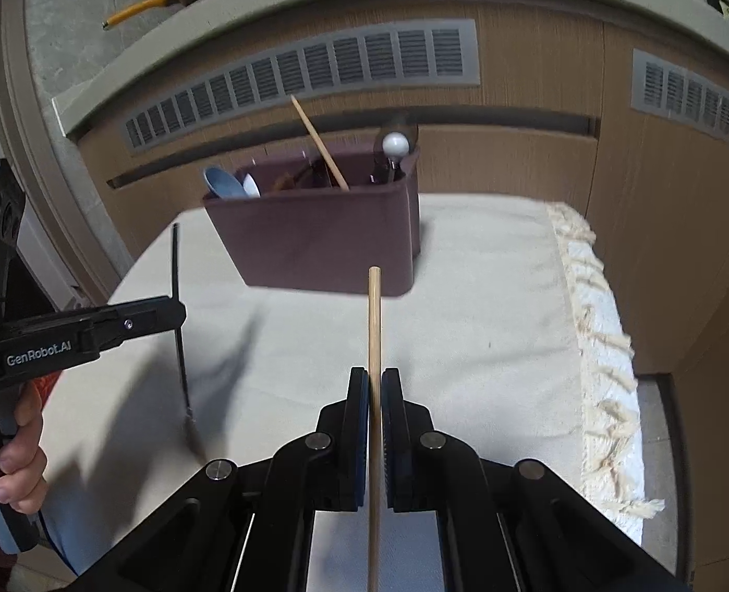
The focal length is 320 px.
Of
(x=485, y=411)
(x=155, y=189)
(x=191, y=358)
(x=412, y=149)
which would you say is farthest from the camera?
(x=155, y=189)

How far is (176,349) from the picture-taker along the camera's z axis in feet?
0.838

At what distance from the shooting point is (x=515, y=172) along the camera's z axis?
0.347 meters

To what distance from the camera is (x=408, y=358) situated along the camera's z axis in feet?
0.754

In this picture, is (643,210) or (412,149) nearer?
(412,149)

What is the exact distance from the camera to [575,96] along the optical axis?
25.4cm

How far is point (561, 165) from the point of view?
0.318m

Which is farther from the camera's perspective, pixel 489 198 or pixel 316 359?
pixel 489 198

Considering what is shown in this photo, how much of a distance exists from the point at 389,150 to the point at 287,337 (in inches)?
6.90

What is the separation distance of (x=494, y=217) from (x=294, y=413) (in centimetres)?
28.9

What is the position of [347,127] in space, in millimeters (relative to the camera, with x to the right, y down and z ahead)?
(-23, -214, 367)

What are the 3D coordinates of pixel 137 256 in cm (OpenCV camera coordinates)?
(-57.5, -9.8, 66.3)

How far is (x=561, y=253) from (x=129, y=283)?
558 millimetres

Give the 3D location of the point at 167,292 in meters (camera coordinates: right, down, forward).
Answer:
(-0.247, -0.004, 0.347)

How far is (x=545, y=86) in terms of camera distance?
0.260m

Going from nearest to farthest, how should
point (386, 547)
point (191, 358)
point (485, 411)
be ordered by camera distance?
point (386, 547) < point (485, 411) < point (191, 358)

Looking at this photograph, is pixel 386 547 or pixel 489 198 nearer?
pixel 386 547

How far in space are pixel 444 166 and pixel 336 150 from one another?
15.8cm

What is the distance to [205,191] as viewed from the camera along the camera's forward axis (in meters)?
0.481

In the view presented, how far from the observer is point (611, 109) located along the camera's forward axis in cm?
24.4

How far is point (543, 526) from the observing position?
45mm

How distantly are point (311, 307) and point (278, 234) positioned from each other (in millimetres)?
72

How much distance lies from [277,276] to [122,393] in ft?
0.675
